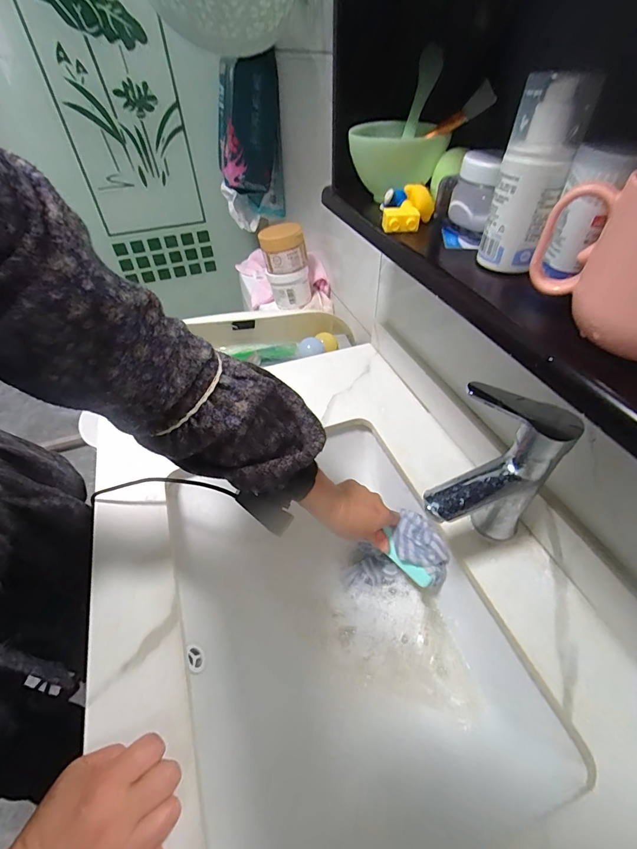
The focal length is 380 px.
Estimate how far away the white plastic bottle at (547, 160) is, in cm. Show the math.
Endpoints: (569, 72), (501, 273)
Real size ≈ 14.7 cm
Apparent size = √((569 - 501)² + (273 - 72)²) = 212 px
Depth = focal length · real size / apparent size = 380 · 14.7 / 212 = 26.3 cm
